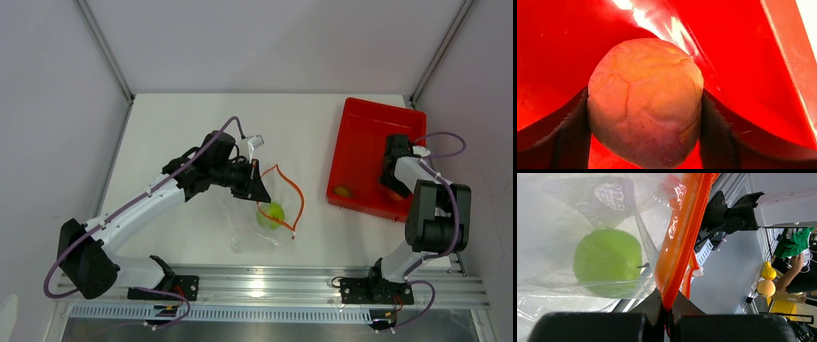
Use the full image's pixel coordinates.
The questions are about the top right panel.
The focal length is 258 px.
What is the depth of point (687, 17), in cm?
16.4
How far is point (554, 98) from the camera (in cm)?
16.4
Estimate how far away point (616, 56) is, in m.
0.13
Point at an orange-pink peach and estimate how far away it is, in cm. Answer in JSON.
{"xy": [645, 101], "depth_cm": 11.3}
